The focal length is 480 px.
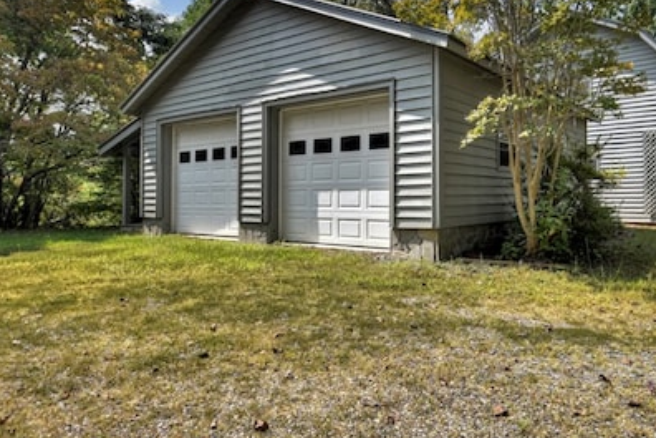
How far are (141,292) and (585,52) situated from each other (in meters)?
6.16

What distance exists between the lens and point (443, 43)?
6193 mm

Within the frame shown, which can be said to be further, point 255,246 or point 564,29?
point 255,246

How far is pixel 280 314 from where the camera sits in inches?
177

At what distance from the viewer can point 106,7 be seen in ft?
49.8

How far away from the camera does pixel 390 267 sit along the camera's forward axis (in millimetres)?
6417

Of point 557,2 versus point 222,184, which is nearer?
point 557,2

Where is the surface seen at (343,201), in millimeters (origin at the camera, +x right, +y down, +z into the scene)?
(315, -318, 8167)

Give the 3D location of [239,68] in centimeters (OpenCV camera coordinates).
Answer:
(-167, -296, 955)

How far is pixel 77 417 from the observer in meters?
2.80

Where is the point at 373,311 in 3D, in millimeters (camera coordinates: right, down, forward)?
(448, 828, 4481)

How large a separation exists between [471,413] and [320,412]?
783 mm

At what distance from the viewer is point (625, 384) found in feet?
8.88

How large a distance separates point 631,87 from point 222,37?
770 centimetres

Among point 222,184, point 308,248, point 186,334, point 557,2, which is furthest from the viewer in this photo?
point 222,184

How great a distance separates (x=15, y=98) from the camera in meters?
13.5

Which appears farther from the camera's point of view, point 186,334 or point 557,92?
point 557,92

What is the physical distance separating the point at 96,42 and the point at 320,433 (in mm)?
15795

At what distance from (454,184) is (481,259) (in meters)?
1.18

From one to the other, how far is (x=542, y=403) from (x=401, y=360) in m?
0.98

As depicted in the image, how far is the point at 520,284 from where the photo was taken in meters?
5.37

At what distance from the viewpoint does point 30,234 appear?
12736 mm

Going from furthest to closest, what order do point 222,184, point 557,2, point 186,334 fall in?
point 222,184 → point 557,2 → point 186,334
